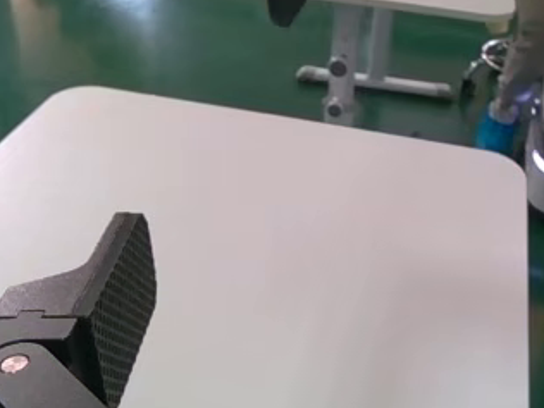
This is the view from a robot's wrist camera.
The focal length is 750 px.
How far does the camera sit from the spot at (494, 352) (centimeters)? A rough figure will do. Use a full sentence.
The spot at (494, 352) appears at a camera distance of 63 cm.
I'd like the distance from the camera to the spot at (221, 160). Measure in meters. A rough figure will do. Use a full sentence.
Looking through the camera, the spot at (221, 160) is about 0.85 m away.
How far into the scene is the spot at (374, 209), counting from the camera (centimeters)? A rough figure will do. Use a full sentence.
In camera coordinates, the spot at (374, 209) has a depth of 79 cm.
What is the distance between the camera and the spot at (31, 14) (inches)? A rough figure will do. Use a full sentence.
In camera coordinates, the spot at (31, 14) has a depth of 113 in.
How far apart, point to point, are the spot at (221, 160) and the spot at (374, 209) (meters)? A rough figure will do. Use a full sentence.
The estimated distance from the spot at (374, 209) to the spot at (221, 160) is 0.18 m.
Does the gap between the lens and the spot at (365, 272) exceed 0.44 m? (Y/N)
Y
